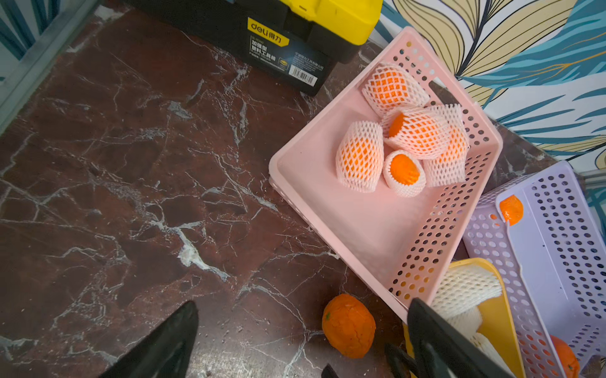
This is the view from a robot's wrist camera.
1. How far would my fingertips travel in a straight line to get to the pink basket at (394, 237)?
307 mm
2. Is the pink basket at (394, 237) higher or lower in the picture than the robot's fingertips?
higher
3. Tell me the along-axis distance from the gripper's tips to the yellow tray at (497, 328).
142 mm
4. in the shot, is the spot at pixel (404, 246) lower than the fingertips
no
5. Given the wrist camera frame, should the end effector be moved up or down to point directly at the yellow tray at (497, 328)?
down
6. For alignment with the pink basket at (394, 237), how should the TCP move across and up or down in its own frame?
right: 157 mm, down: 142 mm
